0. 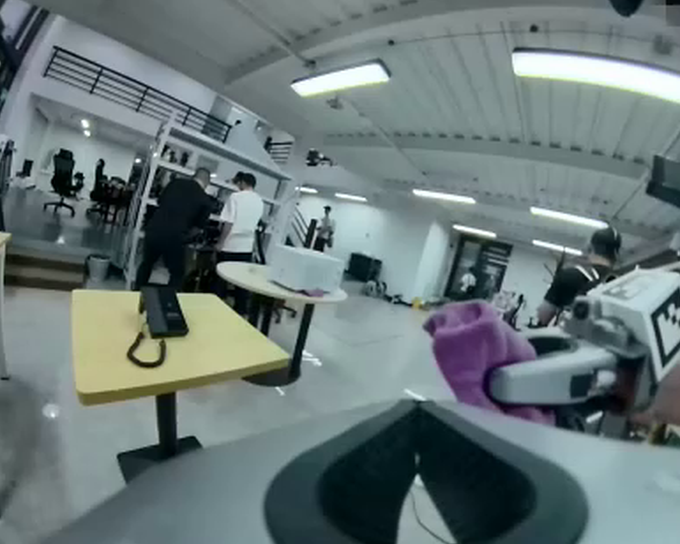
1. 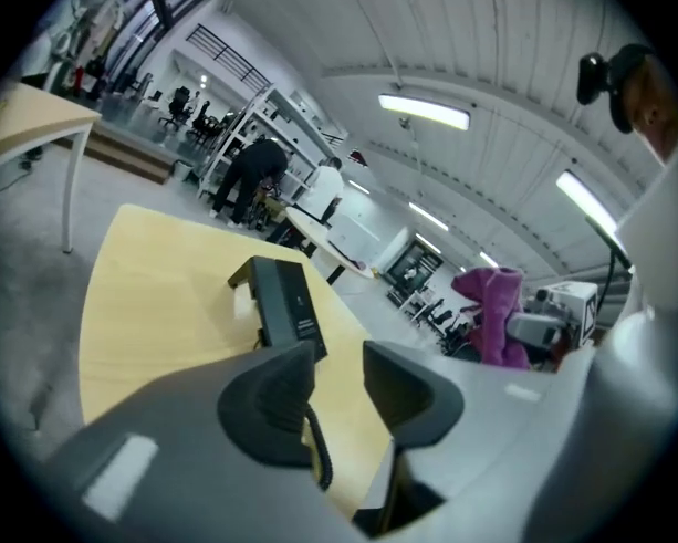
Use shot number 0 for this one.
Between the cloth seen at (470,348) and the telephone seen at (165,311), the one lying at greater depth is the telephone.
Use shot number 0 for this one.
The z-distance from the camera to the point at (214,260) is 330 cm.
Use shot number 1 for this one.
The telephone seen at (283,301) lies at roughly 26 cm from the camera.
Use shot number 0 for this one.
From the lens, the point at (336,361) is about 261 cm away.
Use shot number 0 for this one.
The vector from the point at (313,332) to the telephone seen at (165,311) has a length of 247 cm.
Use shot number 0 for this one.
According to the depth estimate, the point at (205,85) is 312 cm from the camera.
